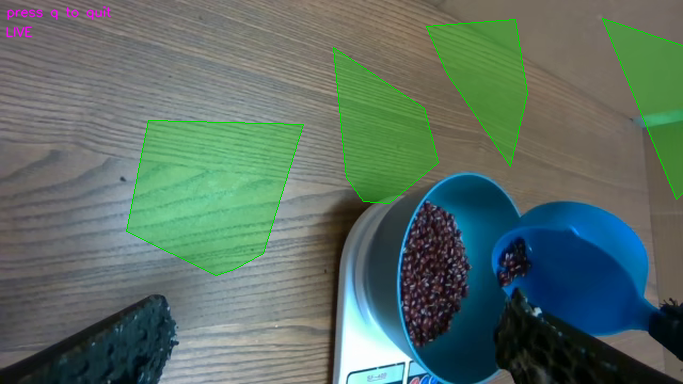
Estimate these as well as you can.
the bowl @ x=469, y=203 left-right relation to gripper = right
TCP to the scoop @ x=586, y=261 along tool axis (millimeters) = 101
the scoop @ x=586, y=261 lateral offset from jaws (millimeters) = right: 151
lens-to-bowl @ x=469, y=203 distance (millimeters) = 331
